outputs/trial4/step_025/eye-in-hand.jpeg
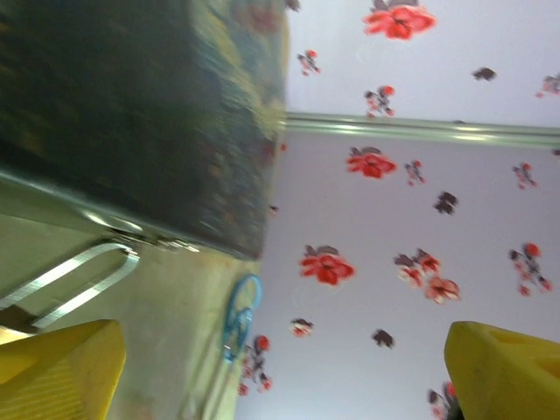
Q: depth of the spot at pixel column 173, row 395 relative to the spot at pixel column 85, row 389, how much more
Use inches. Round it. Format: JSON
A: {"estimate_in": 10}
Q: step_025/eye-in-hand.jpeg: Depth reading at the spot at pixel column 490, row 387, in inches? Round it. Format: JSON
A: {"estimate_in": 3}
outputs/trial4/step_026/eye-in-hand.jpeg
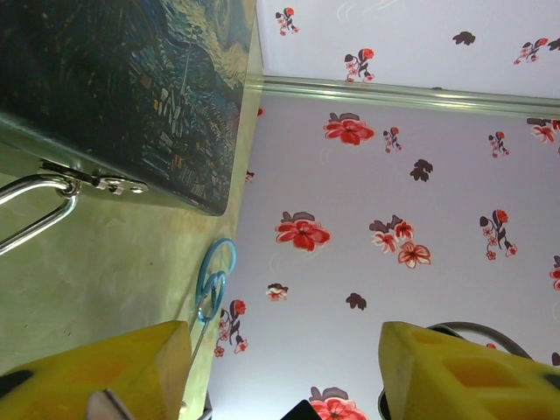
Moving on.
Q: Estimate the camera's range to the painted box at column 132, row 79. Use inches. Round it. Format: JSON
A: {"estimate_in": 4}
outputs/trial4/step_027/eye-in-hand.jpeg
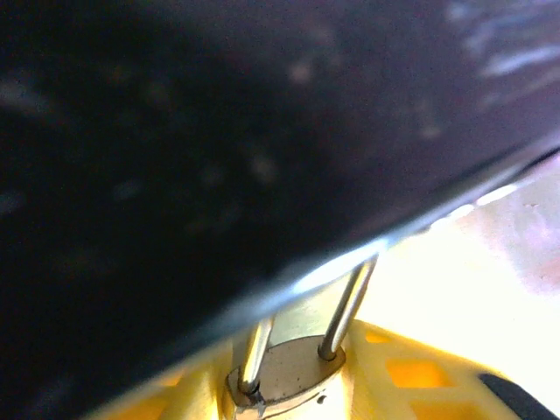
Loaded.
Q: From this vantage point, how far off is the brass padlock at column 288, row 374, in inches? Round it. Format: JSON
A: {"estimate_in": 3}
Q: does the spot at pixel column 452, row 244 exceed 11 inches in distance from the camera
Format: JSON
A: {"estimate": false}
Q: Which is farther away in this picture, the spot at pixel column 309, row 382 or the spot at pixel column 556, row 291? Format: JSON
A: {"estimate": "spot at pixel column 556, row 291"}
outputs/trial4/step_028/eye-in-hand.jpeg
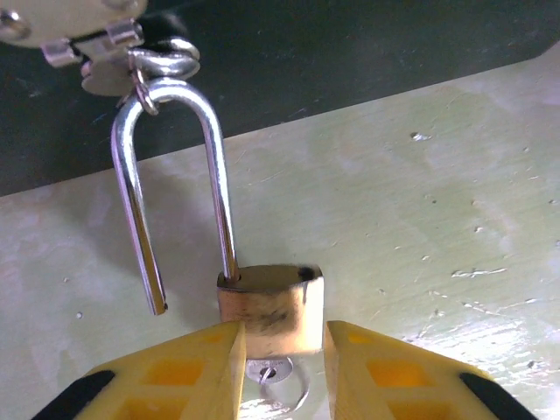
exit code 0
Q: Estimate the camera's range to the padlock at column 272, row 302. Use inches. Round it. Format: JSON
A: {"estimate_in": 4}
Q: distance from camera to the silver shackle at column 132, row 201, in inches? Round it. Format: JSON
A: {"estimate_in": 3}
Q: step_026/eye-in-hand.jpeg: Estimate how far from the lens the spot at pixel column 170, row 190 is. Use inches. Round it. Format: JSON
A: {"estimate_in": 6}
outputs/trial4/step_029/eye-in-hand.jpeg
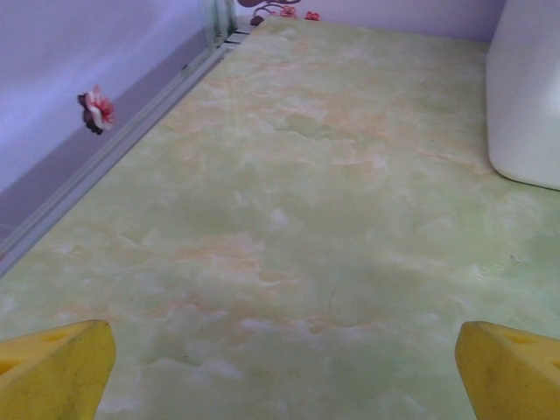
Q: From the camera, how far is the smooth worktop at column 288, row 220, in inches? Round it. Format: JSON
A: {"estimate_in": 9}
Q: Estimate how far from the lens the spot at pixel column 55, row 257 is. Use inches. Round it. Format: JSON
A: {"estimate_in": 8}
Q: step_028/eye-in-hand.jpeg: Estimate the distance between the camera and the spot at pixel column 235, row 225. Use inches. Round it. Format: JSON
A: {"estimate_in": 5}
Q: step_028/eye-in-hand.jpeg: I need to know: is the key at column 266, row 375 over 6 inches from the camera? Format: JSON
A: {"estimate": false}
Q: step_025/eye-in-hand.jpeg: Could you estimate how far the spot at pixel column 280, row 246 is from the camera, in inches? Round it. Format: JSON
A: {"estimate_in": 31}
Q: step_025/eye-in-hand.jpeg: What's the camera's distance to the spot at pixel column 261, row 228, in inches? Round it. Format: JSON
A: {"estimate_in": 9}
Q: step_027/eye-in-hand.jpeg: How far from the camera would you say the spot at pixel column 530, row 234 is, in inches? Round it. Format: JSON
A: {"estimate_in": 6}
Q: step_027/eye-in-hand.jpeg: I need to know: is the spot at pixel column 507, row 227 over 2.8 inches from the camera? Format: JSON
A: {"estimate": true}
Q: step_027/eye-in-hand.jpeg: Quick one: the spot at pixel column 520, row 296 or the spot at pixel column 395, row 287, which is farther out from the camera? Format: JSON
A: {"estimate": "spot at pixel column 520, row 296"}
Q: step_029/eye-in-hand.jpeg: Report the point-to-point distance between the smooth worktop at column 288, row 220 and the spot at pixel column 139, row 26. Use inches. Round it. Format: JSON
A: {"estimate_in": 11}
